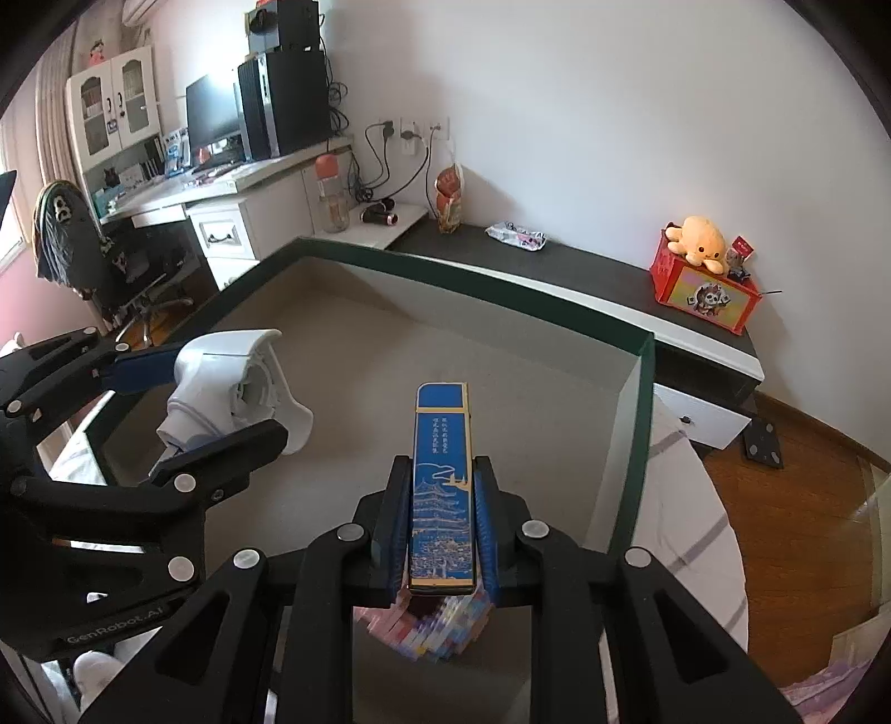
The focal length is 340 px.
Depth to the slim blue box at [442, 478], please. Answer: 10.7cm
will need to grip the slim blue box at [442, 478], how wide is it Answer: 1.8cm
